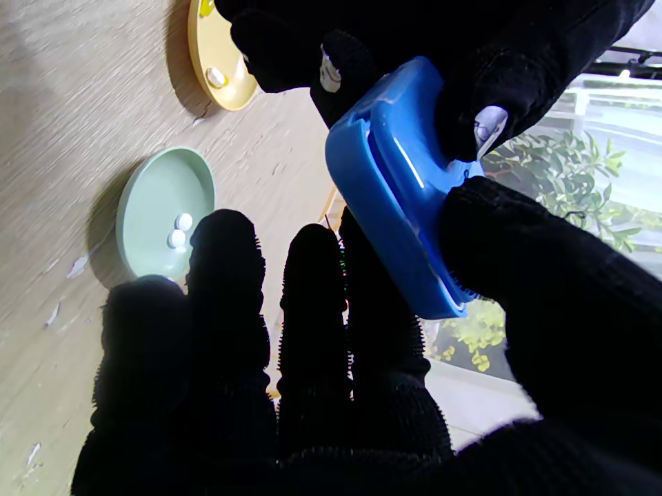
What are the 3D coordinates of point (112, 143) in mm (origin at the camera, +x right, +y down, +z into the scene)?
(-128, -61, 220)

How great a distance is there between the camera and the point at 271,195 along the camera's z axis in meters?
0.453

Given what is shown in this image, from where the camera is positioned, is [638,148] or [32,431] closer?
[32,431]

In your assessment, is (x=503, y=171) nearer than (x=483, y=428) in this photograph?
No

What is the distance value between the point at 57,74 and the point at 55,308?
12.4 centimetres

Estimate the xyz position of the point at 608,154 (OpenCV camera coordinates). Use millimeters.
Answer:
(527, -177, 711)

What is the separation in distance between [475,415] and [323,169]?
1.441 feet

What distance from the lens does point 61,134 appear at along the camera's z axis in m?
0.189

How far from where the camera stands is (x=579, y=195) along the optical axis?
677 mm

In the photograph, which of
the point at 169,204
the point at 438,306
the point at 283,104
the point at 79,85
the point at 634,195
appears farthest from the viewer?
the point at 634,195

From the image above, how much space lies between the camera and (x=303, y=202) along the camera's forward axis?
57.0 centimetres

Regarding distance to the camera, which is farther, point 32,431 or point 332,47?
point 32,431

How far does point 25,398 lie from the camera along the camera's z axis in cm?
20.4

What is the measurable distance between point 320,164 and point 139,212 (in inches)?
15.07

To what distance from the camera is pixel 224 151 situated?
334mm

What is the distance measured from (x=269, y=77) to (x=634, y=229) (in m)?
0.716

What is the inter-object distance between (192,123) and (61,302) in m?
0.152

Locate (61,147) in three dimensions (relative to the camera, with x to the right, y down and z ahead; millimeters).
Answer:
(-137, -51, 191)

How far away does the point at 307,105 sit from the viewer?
0.494 metres

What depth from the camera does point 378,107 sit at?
0.091 metres

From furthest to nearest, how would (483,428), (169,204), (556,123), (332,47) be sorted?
(556,123) > (483,428) > (169,204) > (332,47)

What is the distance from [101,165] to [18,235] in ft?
0.189

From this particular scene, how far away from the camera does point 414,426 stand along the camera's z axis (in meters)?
0.088
